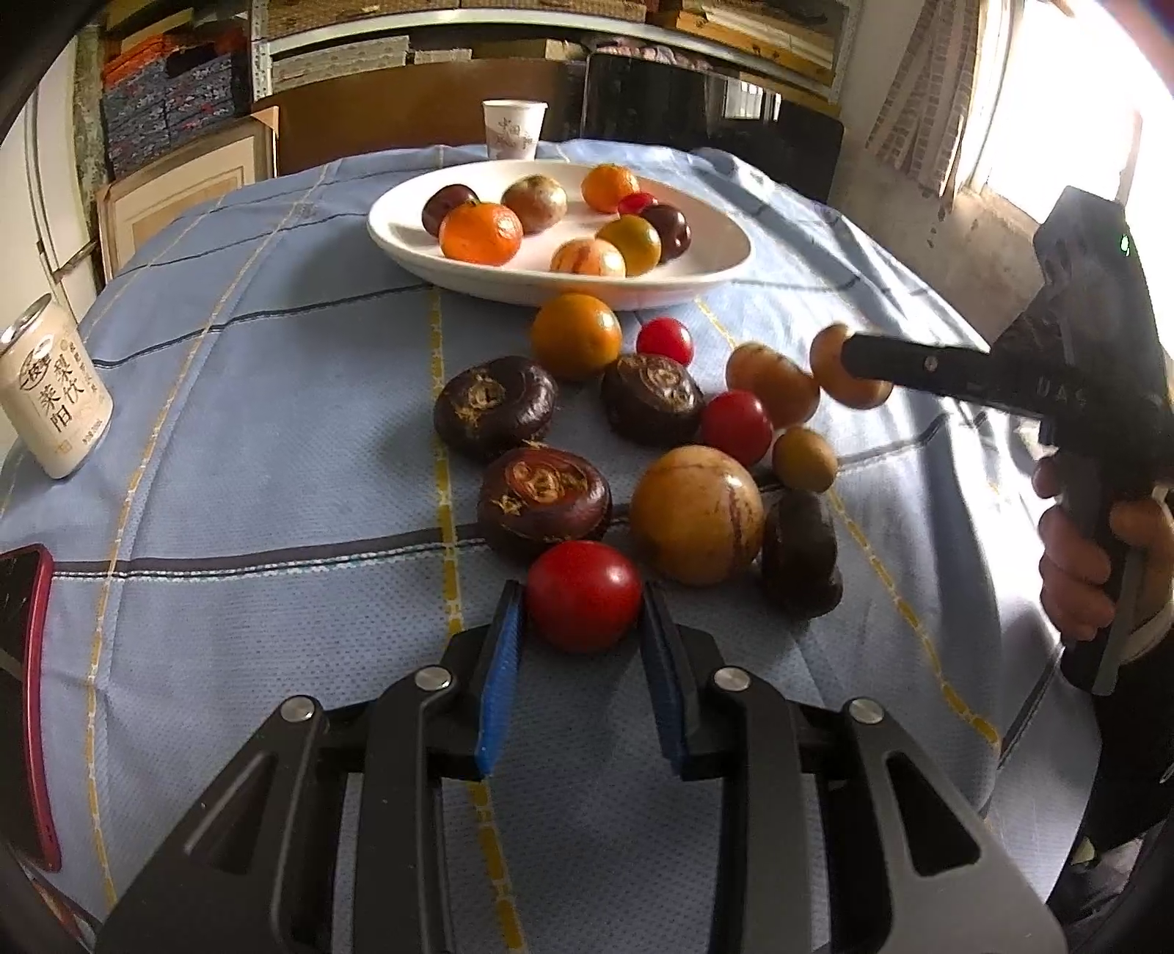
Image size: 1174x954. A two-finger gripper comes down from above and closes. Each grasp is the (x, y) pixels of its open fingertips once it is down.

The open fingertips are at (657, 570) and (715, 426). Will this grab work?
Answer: No

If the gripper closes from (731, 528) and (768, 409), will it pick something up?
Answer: No

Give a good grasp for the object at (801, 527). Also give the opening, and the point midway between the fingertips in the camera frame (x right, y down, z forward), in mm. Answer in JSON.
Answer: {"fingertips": [[718, 654], [776, 487]], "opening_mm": 73, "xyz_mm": [58, 26, 143]}

